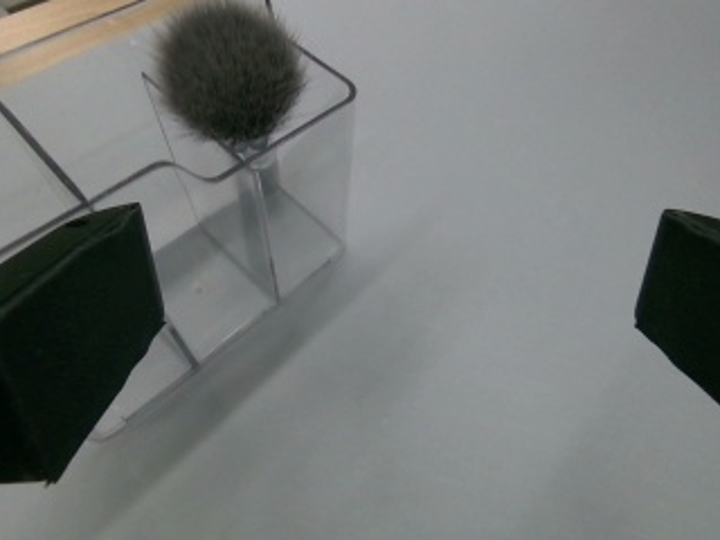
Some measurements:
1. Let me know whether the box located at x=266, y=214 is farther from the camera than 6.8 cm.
yes
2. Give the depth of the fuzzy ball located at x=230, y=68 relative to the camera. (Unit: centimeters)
8.9
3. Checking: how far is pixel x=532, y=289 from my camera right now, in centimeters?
21.7
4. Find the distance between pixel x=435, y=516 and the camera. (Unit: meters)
0.167
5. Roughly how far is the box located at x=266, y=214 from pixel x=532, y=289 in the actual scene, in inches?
5.0
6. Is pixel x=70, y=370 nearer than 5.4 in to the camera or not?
yes
